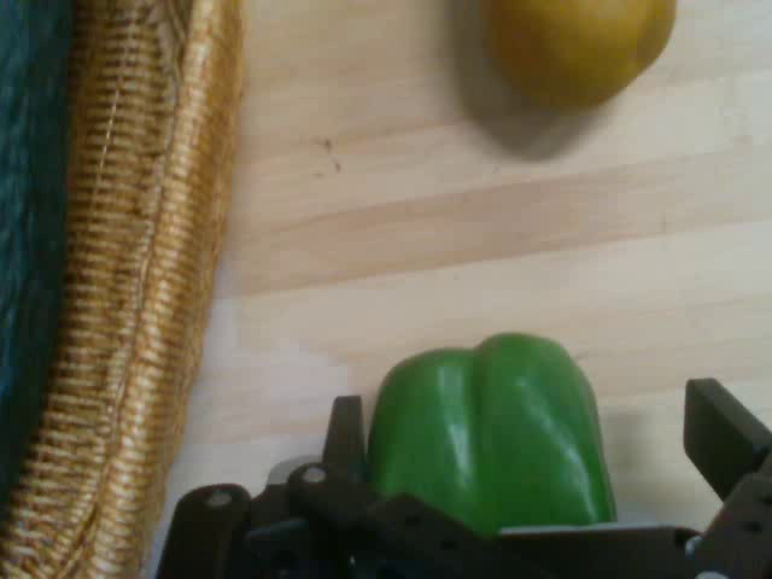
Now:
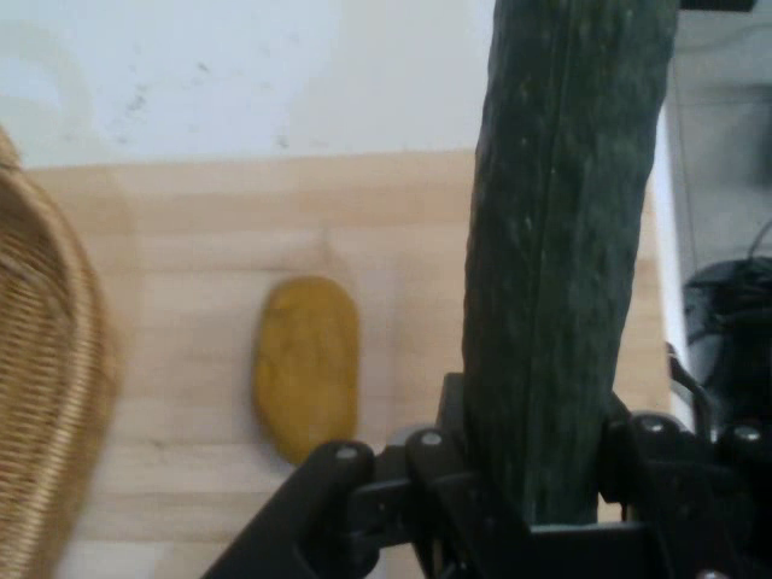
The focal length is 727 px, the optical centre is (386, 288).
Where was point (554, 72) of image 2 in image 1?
out of view
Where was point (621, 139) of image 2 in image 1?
out of view
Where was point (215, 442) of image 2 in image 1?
[410, 127]
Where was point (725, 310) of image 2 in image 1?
out of view
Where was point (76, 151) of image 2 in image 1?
out of view
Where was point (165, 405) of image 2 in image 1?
[324, 88]
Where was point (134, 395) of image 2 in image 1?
[274, 81]
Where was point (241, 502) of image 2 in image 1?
[468, 205]
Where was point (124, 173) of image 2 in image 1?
out of view
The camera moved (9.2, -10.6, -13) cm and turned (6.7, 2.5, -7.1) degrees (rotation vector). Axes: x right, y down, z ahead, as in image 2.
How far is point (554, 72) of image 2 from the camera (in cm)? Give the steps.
Match in image 1: out of view, so can't triangulate
Estimated depth ~ 12.4 cm
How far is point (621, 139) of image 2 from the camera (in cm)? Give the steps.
Match in image 1: out of view, so can't triangulate
Estimated depth ~ 12.6 cm
